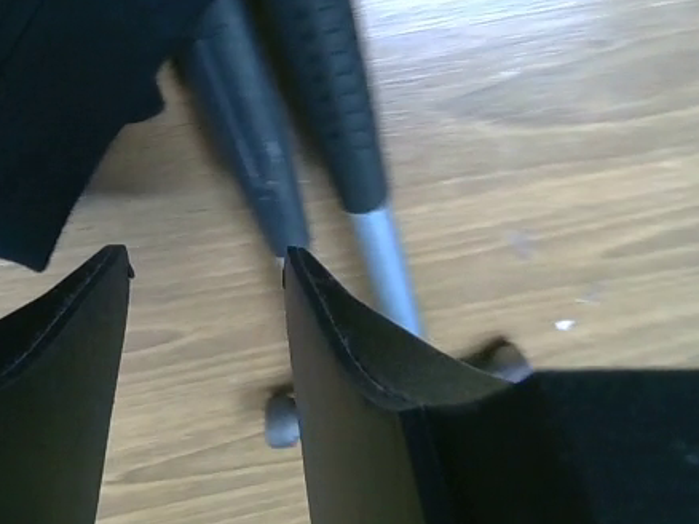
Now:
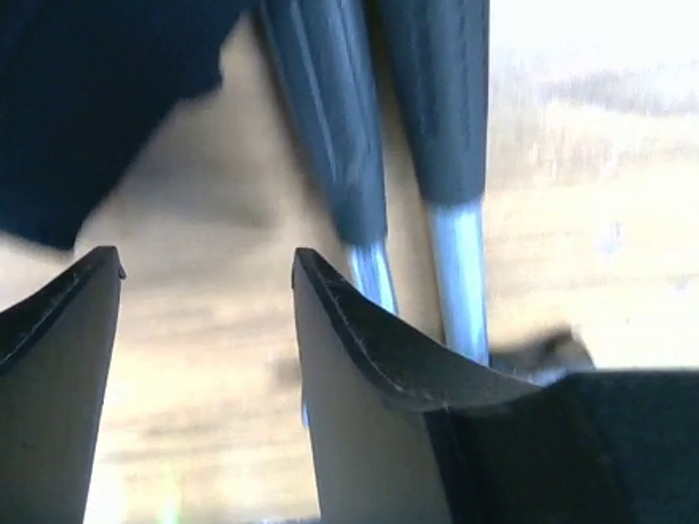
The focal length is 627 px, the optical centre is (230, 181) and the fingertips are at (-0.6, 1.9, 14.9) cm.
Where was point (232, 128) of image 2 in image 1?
[162, 154]
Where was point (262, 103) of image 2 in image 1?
[185, 128]
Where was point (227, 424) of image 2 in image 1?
[199, 458]
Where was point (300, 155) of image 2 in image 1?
[226, 175]
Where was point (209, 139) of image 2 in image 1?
[145, 168]
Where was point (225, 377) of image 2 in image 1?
[194, 406]
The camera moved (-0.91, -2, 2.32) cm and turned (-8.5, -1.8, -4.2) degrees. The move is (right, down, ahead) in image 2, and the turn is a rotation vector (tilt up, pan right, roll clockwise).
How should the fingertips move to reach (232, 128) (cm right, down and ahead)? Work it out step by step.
Match in image 1: (162, 154)
Lens distortion: small
Corrected for the turn = (162, 154) rotated by (8.5, 1.8, 4.2) degrees = (186, 55)
Disparity in y = 55 − 128 = -73 px
Pixels from centre = 55 − 181 = -126 px
Depth = (focal length × move down − pixels from centre × move ahead) / disparity = (627 × (-2) − (-126) × 2.32) / (-73) = (-1254 − (-292.32)) / (-73) = -961.68 / (-73) = 13.2 cm
Right of the camera = (x − centre x) × depth / focal length = (232 − 230) × 13.2 / 627 = 0.0 cm
Down from the camera = (y − centre y) × depth / focal length = (128 − 181) × 13.2 / 627 = -1.1 cm
From the fingertips = (right, down, depth) − fingertips = (0.0, -1.1, 13.2) − (-0.6, 1.9, 14.9) = (0.6, -3.0, -1.7) cm
Between the fingers? no
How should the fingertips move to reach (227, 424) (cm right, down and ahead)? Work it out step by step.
Match in image 1: (199, 458)
Lens distortion: small
Corrected for the turn = (199, 458) rotated by (8.5, 1.8, 4.2) degrees = (204, 351)
Disparity in y = 351 − 424 = -73 px
Pixels from centre = 351 − 181 = 170 px
Depth = (focal length × move down − pixels from centre × move ahead) / disparity = (627 × (-2) − 170 × 2.32) / (-73) = (-1254 − 394.4) / (-73) = -1648.4 / (-73) = 22.6 cm
Right of the camera = (x − centre x) × depth / focal length = (227 − 230) × 22.6 / 627 = -0.1 cm
Down from the camera = (y − centre y) × depth / focal length = (424 − 181) × 22.6 / 627 = 8.8 cm
From the fingertips = (right, down, depth) − fingertips = (-0.1, 8.8, 22.6) − (-0.6, 1.9, 14.9) = (0.5, 6.9, 7.7) cm
Between the fingers? no
